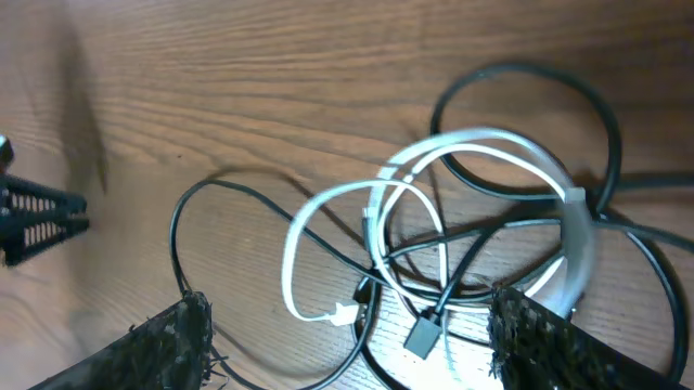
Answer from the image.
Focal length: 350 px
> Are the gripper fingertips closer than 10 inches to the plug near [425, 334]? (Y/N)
Y
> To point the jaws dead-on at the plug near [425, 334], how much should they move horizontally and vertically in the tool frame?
right: 1.8 inches, then down: 3.5 inches
